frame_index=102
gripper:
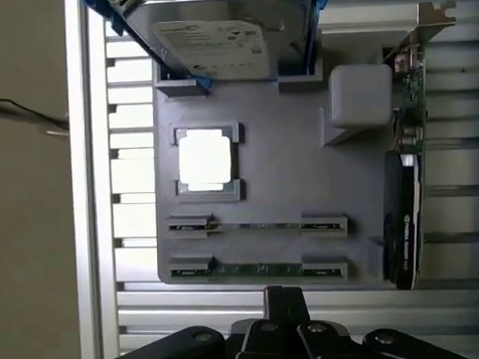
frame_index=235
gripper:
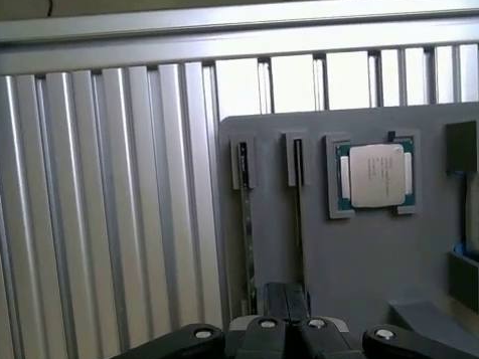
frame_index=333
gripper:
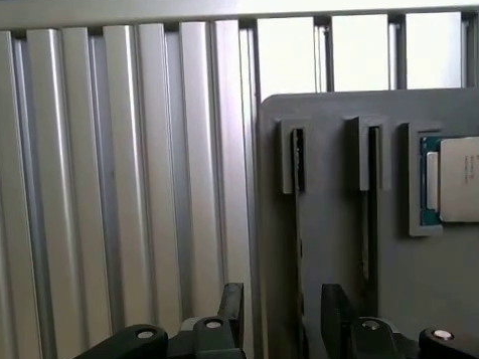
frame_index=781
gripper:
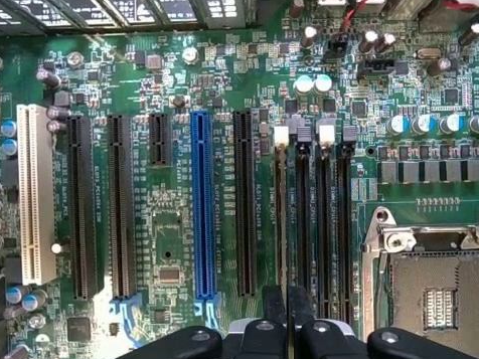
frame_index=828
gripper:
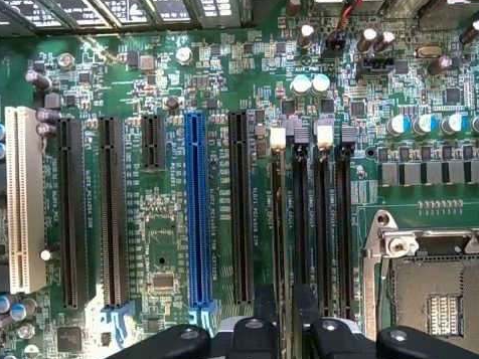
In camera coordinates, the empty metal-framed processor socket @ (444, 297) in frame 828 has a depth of 0.18 metres.
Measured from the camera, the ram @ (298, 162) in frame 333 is 0.19 metres away.
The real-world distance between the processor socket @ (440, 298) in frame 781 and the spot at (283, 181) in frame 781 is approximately 0.10 metres.
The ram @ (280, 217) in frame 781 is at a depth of 0.20 metres.
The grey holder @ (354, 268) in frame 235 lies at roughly 0.28 metres from the camera.
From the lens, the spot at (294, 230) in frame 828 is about 0.19 metres away.
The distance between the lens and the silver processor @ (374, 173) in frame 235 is 0.27 metres.
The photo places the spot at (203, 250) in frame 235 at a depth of 0.29 metres.
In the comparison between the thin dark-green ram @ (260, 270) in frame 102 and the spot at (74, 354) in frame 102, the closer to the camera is the thin dark-green ram @ (260, 270) in frame 102.
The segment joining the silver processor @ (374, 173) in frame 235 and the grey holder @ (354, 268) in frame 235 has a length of 0.07 metres.
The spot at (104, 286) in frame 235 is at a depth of 0.29 metres.
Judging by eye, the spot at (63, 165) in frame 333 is 0.22 metres from the camera.
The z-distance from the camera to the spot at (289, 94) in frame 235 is 0.29 metres.
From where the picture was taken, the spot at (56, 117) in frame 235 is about 0.29 metres away.
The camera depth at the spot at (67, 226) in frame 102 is 1.28 metres.
